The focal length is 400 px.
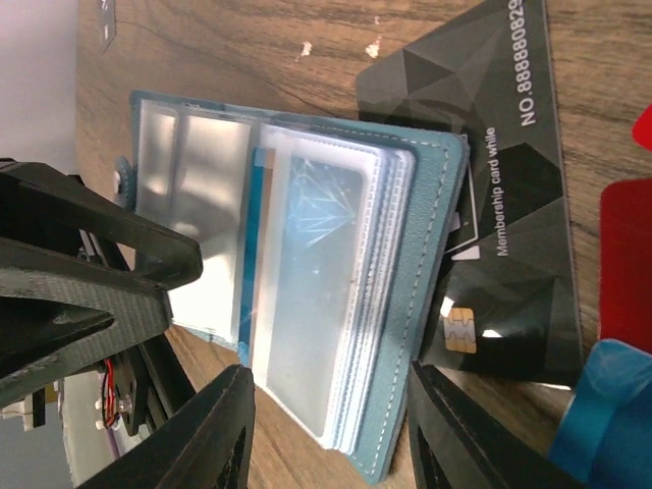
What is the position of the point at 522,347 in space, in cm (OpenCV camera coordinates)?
(4.4, 2.3, 8.7)

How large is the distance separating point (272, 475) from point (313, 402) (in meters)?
0.073

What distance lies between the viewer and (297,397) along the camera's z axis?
0.436ft

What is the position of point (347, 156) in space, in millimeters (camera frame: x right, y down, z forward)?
(6, -23, 105)

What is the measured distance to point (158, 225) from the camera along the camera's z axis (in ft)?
0.483

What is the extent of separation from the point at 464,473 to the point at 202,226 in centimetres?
12.3

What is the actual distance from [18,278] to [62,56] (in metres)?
0.526

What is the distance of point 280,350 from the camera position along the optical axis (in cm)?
13.7

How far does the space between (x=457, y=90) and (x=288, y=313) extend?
0.271ft

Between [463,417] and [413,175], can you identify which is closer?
[463,417]

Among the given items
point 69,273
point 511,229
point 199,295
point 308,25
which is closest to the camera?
point 511,229

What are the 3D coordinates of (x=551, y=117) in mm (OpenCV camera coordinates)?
(46, -26, 80)

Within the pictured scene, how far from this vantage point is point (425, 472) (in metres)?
0.084

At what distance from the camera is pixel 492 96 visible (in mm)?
89

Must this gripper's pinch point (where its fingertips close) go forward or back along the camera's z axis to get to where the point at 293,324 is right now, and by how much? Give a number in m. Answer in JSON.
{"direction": "forward", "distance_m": 0.035}

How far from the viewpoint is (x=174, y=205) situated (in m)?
0.155

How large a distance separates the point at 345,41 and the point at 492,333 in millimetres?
96

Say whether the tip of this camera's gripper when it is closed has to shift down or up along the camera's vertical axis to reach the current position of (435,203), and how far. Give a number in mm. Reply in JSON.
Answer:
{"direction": "up", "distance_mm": 44}

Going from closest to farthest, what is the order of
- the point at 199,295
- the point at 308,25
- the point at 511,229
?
1. the point at 511,229
2. the point at 308,25
3. the point at 199,295

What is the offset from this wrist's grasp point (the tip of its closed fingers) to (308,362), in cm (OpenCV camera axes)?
(-0.7, 0.3, 3.1)

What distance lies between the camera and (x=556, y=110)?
3.11 inches

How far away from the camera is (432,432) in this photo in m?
0.079

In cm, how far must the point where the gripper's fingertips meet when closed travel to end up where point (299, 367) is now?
3.7

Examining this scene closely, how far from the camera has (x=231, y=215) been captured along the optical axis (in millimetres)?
149

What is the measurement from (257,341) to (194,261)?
3.8 centimetres

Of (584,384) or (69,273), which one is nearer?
(584,384)

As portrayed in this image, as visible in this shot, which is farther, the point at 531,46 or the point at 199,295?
the point at 199,295
